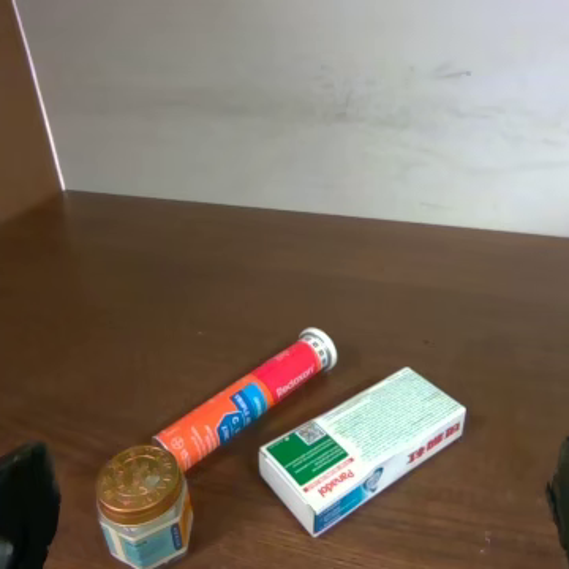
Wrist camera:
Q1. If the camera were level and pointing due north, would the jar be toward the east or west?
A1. west

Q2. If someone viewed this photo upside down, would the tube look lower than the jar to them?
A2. yes

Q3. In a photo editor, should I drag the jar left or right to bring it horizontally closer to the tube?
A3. right

